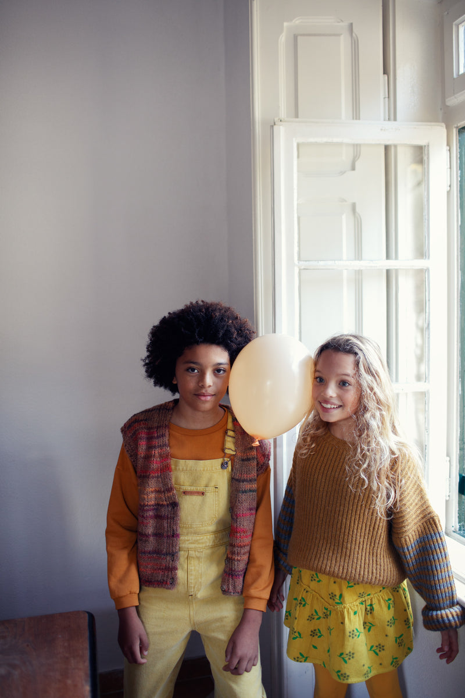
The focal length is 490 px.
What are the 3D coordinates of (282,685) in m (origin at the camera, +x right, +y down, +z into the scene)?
(0.16, 1.05, 1.53)

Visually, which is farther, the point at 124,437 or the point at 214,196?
the point at 214,196

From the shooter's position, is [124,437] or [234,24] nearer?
[124,437]

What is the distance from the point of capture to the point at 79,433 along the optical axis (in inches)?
69.7

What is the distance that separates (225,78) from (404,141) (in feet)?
2.45

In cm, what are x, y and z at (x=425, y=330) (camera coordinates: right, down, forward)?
(60, -6, 151)

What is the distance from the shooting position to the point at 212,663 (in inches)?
51.3

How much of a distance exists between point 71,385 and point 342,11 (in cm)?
149

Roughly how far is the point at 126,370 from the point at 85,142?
82cm

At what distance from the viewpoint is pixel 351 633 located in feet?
3.86

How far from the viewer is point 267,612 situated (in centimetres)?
169

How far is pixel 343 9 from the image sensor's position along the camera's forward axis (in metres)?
1.49

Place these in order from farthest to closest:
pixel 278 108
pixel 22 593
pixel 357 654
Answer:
pixel 22 593
pixel 278 108
pixel 357 654

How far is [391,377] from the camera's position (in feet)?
4.95

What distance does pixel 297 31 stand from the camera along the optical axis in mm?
1478

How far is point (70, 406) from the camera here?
1761 mm

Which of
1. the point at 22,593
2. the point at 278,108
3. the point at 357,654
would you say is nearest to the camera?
the point at 357,654

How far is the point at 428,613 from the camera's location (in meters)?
1.14

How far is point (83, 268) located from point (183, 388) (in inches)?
29.2

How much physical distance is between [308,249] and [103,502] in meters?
1.16

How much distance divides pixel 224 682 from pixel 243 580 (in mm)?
264

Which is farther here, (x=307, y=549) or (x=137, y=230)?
(x=137, y=230)

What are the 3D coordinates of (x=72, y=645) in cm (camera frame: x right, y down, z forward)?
(-37, 69, 114)
